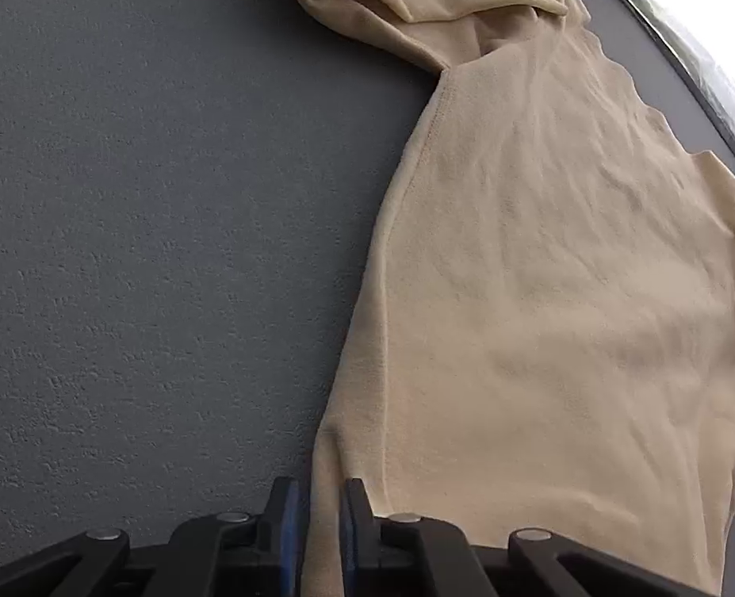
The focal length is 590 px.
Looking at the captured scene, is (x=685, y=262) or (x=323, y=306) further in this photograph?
(x=685, y=262)

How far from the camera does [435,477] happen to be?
0.600ft

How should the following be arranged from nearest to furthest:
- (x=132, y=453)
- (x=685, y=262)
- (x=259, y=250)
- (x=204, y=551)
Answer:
(x=204, y=551), (x=132, y=453), (x=259, y=250), (x=685, y=262)

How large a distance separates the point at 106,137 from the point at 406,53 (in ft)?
0.515

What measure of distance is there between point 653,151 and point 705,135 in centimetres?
23.4

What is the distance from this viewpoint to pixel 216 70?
21.8 cm

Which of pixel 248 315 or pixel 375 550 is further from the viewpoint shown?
pixel 248 315

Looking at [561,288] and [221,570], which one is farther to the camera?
[561,288]

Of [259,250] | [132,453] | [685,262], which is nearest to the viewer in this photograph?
[132,453]

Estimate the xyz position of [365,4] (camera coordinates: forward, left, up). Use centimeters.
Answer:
(25.8, -0.1, 14.1)

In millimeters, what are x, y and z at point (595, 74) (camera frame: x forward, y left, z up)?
(361, -156, 154)

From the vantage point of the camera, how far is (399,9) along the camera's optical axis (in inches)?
10.48

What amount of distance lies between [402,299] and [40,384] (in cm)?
12.1

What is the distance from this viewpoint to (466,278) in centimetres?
22.3

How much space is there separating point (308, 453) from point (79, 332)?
0.082 meters

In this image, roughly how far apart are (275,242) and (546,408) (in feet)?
0.389

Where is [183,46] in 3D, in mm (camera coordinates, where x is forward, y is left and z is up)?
(213, 71, 102)

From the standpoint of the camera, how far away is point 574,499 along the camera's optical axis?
203 millimetres

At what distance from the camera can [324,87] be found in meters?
0.247

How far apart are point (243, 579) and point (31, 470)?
81mm

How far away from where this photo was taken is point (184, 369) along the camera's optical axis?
17.2 centimetres

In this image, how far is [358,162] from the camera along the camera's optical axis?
241 mm

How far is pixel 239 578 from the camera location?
0.090 meters
